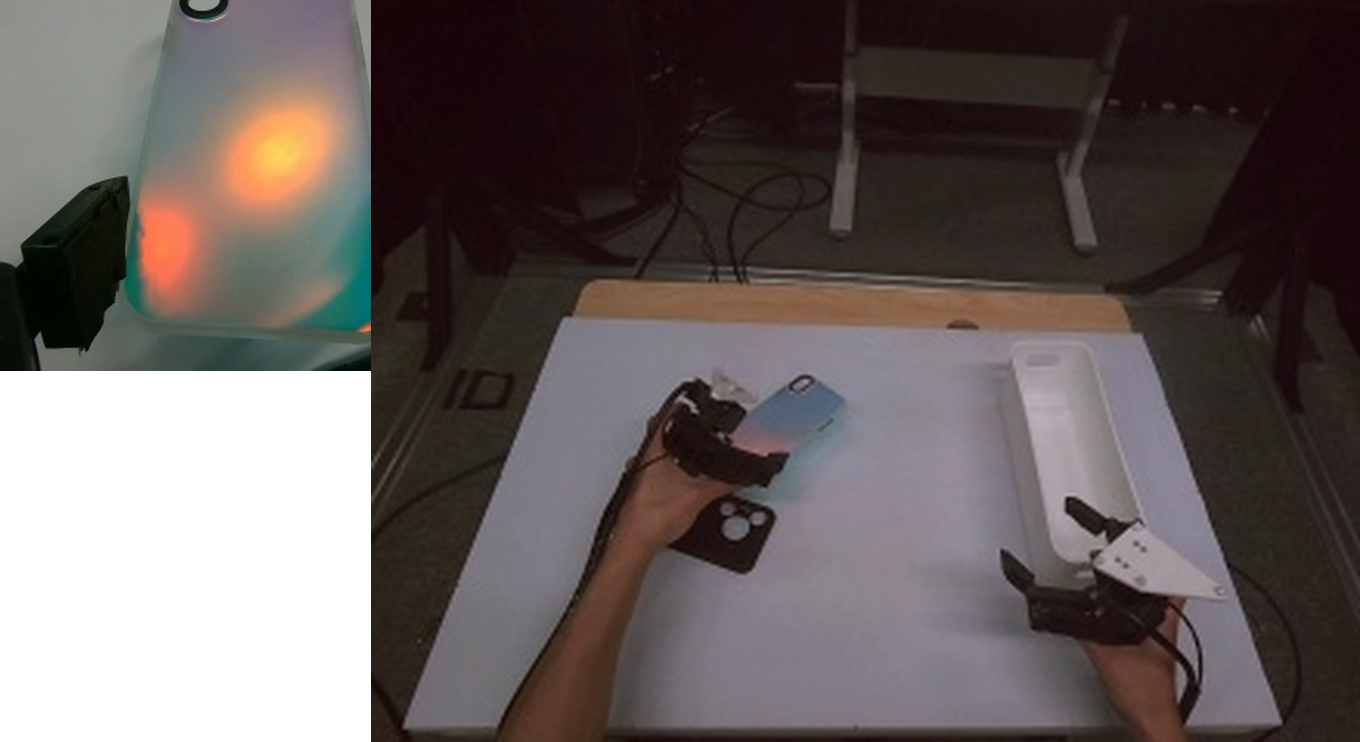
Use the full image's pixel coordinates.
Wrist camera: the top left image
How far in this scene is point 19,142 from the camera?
17.0 centimetres

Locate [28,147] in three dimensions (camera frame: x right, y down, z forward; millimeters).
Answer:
(-73, -18, 169)

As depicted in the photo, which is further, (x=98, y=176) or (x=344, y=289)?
(x=98, y=176)

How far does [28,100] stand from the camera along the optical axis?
7.08 inches

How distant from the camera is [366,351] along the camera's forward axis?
0.117 metres

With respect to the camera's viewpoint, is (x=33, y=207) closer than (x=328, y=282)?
No

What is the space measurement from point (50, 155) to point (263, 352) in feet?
0.416

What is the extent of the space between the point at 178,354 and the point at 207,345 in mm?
12

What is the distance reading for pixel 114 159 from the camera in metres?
0.162

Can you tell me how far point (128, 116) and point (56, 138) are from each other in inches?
1.41

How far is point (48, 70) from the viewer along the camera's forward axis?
0.614ft

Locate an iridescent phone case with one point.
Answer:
[263, 170]

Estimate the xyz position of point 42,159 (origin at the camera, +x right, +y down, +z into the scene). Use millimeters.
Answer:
(-66, -12, 165)

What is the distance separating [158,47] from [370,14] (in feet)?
0.409

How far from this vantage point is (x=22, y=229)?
152 mm

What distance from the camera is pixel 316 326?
0.083 m

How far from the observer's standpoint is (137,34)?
0.192 m

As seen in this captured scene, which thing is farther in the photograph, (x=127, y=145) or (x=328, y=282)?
(x=127, y=145)
